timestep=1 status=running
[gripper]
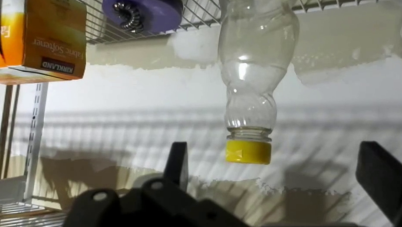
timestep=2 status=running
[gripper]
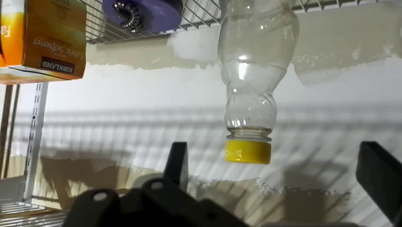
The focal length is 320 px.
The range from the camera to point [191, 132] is 61.6 centimeters.
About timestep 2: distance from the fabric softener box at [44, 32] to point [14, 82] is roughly 13.8 centimeters
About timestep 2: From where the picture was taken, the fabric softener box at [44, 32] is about 47.1 centimeters away.
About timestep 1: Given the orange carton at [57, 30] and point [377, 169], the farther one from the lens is the orange carton at [57, 30].
